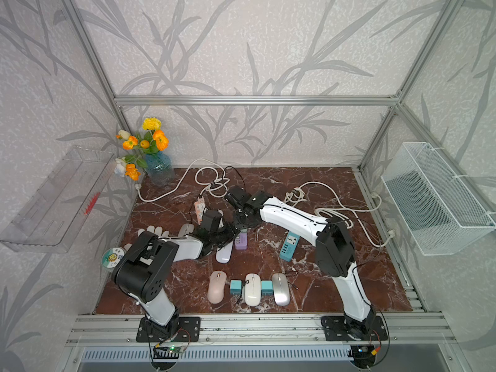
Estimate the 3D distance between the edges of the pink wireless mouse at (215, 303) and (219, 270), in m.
0.11
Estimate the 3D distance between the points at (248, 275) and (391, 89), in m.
0.95
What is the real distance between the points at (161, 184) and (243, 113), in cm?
53.6
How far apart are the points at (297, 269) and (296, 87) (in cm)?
73.4
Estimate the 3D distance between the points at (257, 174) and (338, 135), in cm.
44.6
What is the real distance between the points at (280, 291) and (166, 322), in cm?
38.8
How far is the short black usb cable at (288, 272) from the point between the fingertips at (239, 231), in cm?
24.9
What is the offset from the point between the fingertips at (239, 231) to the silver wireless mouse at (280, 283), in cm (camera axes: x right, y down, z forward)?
15.2, 16.8, -11.8
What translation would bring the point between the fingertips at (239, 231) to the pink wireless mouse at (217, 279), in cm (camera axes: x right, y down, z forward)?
-7.7, 15.3, -11.7
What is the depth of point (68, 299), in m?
0.74
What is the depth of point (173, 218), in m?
1.04
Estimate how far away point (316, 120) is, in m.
1.07
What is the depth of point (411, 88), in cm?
90.6
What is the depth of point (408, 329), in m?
0.77
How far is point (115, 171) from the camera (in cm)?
86.2
